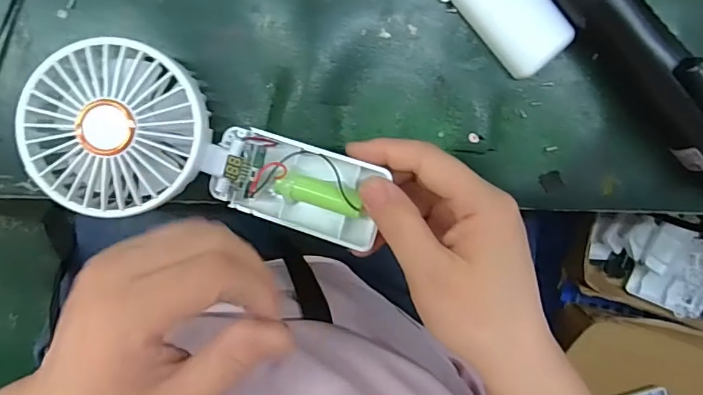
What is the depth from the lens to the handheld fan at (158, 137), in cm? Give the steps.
Opposite edges: (13, 123), (390, 173)
Real span across the line of sight ~ 19.7 cm
Span in pixels = sqrt((390 - 13)**2 + (173 - 123)**2) = 380 px
Focal length ~ 490 px
Distance = focal length * real span / span in pixels = 490 * 19.7 / 380 = 25.4 cm
